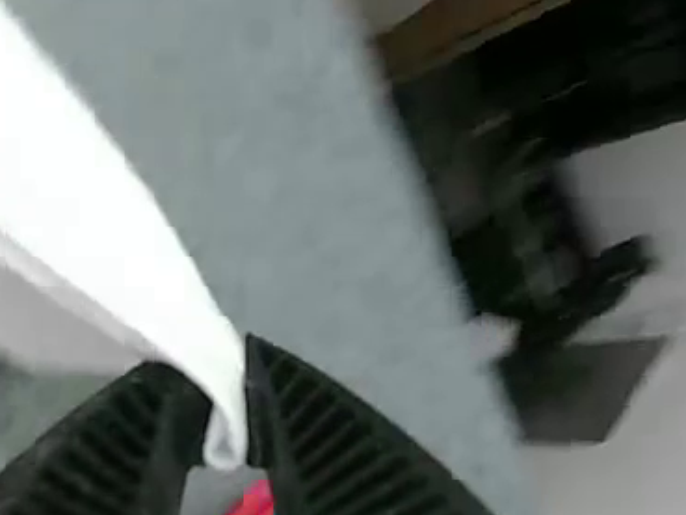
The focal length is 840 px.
the spot at <476, 259> distance from lens = 155 centimetres
the spot at <140, 151> z distance from camera = 39 centimetres
farther item, the spot at <292, 330> vs the spot at <447, 142> = the spot at <447, 142>
direct distance the spot at <562, 400>–the spot at <476, 19> = 57 centimetres
camera depth of the spot at <476, 19> = 114 centimetres
